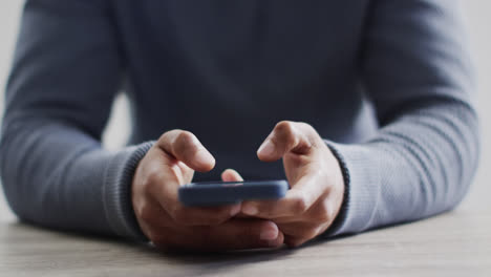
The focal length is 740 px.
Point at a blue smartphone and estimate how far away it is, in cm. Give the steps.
Pixel: (231, 192)
Edges: (178, 195), (287, 188)
Apparent size = √((287 - 178)² + (195 - 188)²) = 109 px
Real size ≈ 7.5 cm
Distance from the camera = focal length × real size / apparent size = 740 × 7.5 / 109 = 50.9 cm
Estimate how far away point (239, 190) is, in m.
0.506
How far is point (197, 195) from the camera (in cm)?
51.1
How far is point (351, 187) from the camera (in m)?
0.645
